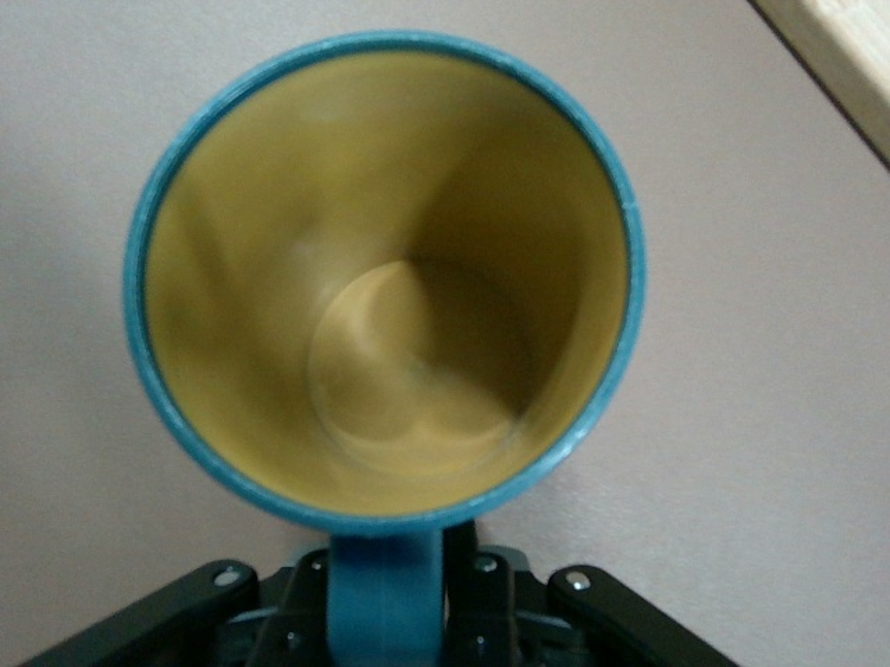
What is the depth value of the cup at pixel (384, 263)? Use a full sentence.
The cup at pixel (384, 263) appears at a camera distance of 6.8 inches.
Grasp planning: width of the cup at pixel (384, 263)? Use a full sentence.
The cup at pixel (384, 263) measures 3.1 inches across.
